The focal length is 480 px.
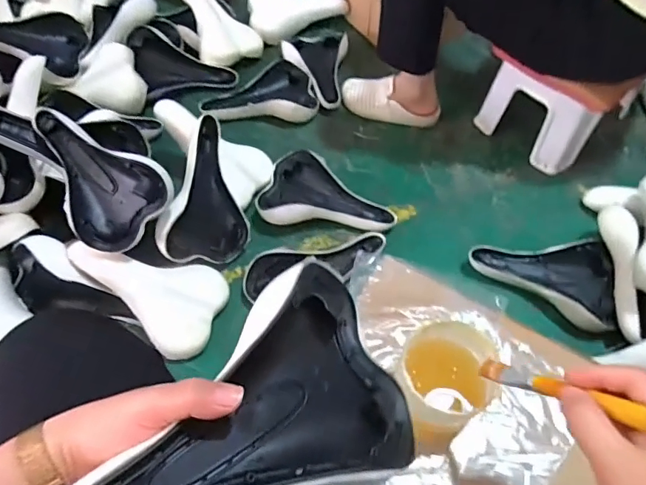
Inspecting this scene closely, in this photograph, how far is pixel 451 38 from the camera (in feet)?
4.14

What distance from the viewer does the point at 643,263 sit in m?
0.76

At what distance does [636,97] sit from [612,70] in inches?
13.52

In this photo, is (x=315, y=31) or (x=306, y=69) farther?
(x=315, y=31)

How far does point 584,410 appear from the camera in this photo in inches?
12.31

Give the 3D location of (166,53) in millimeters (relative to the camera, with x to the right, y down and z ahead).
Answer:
(-349, -422, 1069)

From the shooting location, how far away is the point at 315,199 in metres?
0.94

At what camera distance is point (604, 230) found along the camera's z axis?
84.1cm

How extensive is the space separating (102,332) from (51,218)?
44.4 cm

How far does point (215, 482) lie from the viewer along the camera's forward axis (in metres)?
0.30

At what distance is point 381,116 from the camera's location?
1.07 metres

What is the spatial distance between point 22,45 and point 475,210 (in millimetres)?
996

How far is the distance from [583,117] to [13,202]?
1.02m

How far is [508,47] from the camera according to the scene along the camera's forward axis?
2.688 feet

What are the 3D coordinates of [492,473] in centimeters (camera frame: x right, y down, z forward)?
(17.4, 23.6, 49.0)

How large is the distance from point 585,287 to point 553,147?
0.30 m

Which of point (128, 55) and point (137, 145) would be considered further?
point (128, 55)

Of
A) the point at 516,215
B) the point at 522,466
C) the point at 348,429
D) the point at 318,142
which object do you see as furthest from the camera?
the point at 318,142

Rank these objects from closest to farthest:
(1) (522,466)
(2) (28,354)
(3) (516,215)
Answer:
(2) (28,354)
(1) (522,466)
(3) (516,215)

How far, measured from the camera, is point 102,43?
1033 mm

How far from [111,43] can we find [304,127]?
454mm

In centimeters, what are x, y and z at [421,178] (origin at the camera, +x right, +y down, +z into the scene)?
(20.6, -13.3, 99.8)

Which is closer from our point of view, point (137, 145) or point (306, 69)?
point (137, 145)
